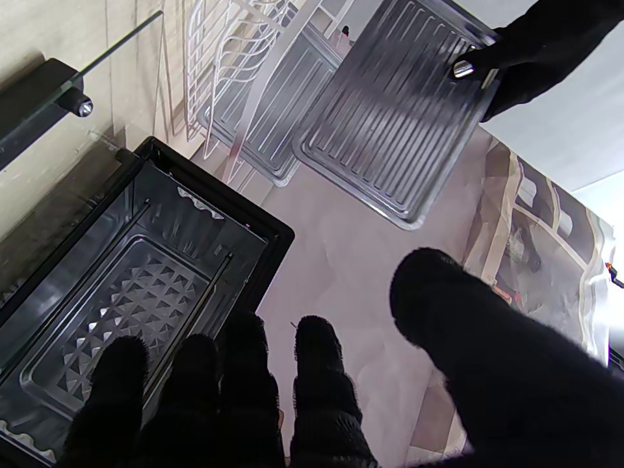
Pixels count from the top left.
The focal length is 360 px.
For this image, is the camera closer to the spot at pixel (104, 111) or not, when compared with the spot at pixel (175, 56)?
Yes
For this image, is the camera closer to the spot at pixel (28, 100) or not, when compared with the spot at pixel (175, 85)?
Yes
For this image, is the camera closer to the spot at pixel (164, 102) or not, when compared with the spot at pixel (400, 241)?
Yes
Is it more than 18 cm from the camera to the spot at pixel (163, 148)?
Yes
